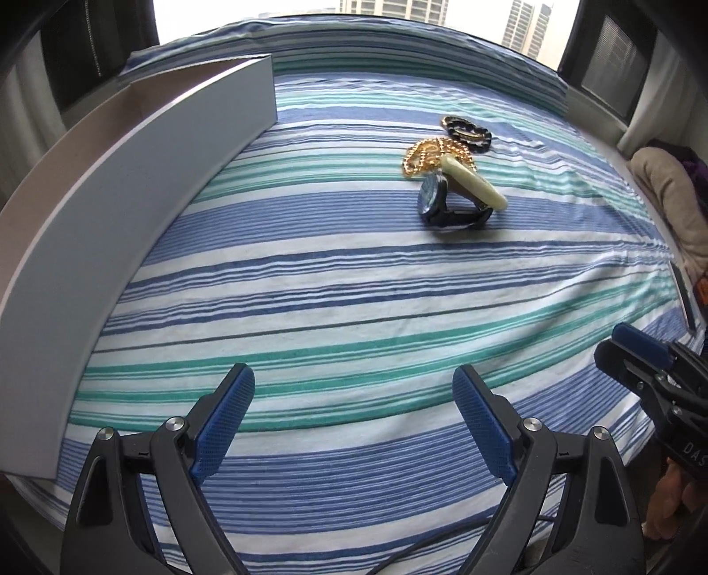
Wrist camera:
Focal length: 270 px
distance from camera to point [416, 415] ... 6 inches.
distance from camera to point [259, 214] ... 9 inches.
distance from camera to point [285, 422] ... 6 inches.
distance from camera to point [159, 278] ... 7 inches.
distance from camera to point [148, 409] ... 5 inches.
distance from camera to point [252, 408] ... 6 inches.
